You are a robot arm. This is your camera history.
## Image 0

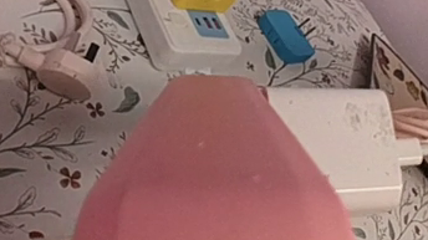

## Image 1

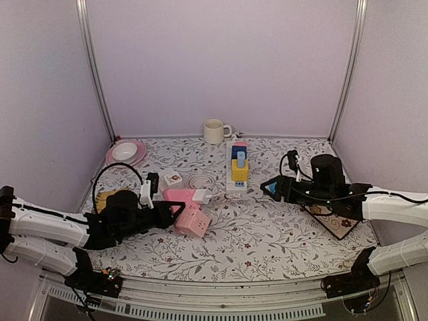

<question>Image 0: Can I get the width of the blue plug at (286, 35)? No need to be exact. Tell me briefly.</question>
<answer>69 mm or so.</answer>
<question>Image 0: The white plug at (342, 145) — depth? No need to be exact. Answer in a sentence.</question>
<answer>I'd say 124 mm.</answer>
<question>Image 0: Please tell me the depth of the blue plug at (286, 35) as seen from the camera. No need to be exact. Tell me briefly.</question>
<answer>About 453 mm from the camera.</answer>
